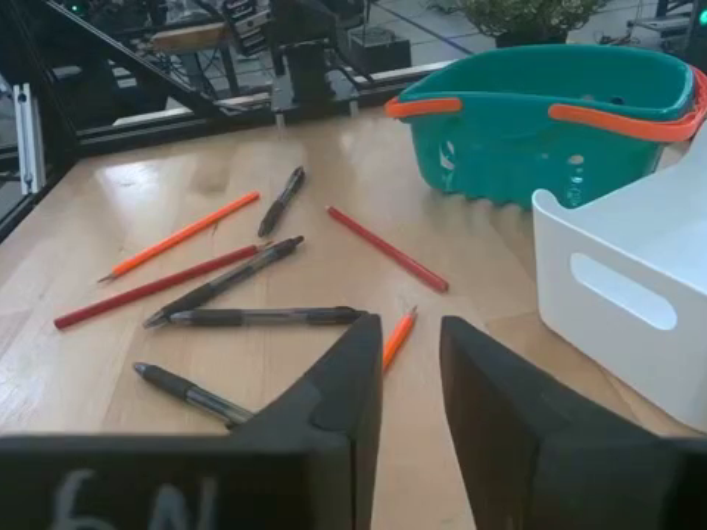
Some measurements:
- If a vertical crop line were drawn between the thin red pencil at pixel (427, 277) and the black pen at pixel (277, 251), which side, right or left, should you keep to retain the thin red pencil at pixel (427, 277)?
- Right
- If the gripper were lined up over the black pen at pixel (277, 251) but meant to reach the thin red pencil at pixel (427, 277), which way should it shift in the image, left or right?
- Right
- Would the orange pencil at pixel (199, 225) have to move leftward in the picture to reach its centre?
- No
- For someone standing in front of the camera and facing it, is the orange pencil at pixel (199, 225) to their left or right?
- Right
